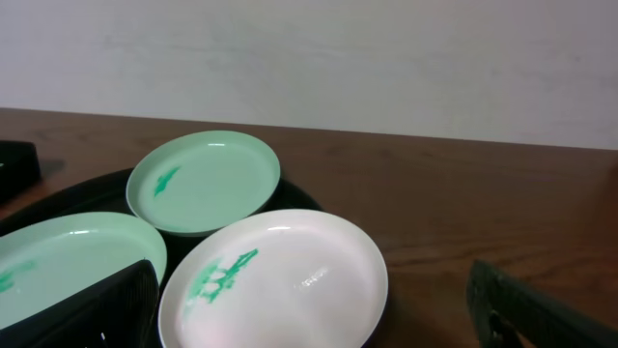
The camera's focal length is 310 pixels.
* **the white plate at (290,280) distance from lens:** 28 cm.
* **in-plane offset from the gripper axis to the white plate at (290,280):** Left by 2 cm and down by 13 cm.
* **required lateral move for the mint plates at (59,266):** Left.
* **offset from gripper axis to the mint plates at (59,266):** Left by 24 cm and down by 13 cm.
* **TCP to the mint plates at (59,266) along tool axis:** 16 cm.
